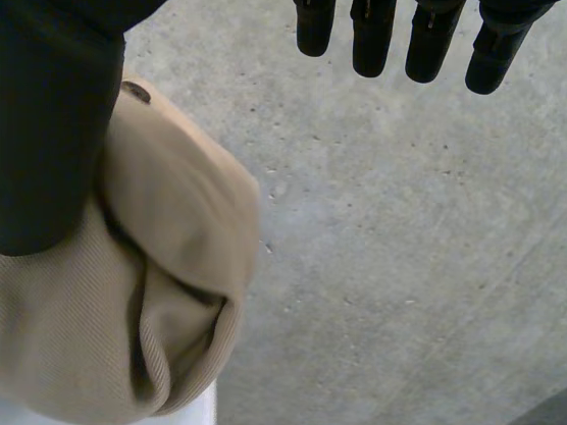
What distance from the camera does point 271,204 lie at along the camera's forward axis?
22.14 inches

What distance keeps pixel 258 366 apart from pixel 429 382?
345mm

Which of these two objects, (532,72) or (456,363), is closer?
(532,72)

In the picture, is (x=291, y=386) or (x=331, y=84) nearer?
(x=331, y=84)

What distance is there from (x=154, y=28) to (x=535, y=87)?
505 mm

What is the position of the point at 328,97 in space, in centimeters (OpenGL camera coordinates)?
(5.8, 14.7, -51.2)

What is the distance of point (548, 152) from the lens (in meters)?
0.591

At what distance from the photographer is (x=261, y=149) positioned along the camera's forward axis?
528mm

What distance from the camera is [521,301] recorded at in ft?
2.336

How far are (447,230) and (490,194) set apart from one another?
0.085 m

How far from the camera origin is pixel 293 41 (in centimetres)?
47.8

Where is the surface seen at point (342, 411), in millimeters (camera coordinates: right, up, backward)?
(114, -385, -769)

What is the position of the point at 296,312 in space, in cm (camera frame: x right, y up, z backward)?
(2.1, -16.2, -65.0)

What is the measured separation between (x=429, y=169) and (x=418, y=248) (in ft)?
0.429

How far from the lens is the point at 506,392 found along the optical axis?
2.683 feet

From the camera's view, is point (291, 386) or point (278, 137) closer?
point (278, 137)

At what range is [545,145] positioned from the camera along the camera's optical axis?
0.586 meters

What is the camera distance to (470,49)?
511mm

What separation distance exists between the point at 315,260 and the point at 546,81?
0.413 meters

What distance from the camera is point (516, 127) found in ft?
1.860

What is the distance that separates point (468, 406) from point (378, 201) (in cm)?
54.2
